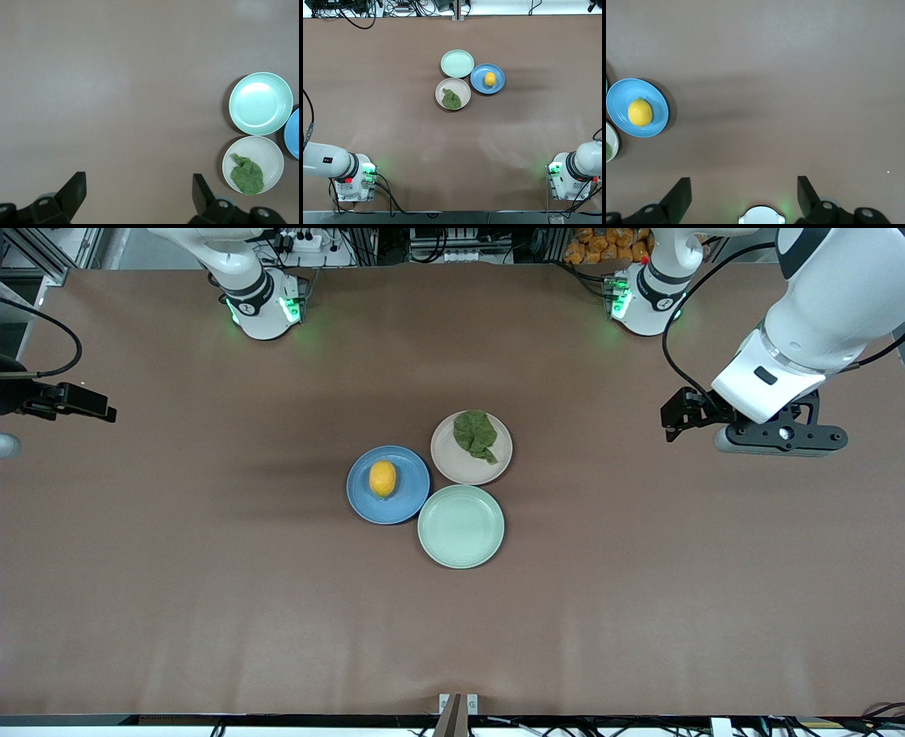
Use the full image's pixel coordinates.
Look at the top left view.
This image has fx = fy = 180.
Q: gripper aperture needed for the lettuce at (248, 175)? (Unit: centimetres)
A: 9.7 cm
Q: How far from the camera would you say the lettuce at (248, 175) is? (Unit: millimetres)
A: 589 mm
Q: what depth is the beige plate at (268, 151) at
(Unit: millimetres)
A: 591 mm
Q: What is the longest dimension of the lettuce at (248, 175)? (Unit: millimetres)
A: 154 mm
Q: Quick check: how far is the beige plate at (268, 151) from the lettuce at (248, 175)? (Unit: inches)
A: 4.0 in
